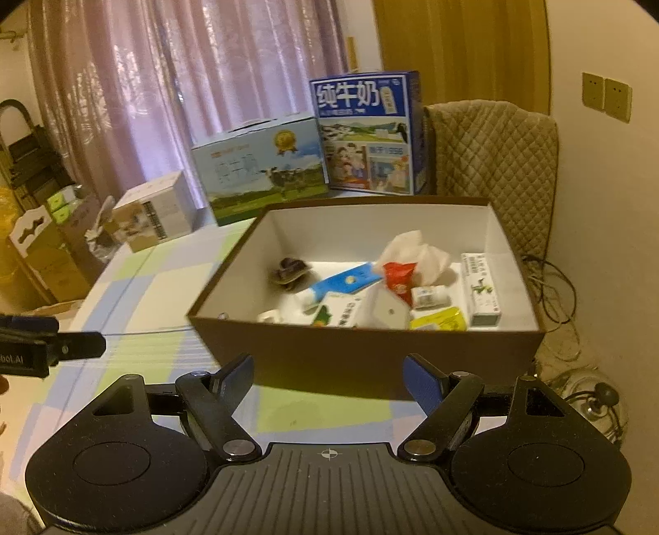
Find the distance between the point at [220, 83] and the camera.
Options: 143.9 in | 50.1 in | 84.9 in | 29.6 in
50.1 in
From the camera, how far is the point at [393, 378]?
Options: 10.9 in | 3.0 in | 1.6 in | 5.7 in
10.9 in
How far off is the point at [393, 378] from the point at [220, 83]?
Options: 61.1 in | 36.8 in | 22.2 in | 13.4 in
61.1 in
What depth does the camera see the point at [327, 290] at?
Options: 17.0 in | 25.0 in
17.0 in
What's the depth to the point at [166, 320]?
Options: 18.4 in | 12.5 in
18.4 in
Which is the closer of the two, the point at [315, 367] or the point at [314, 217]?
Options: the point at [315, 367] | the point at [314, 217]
the point at [315, 367]
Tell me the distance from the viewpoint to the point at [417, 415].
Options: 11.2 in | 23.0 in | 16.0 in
11.2 in
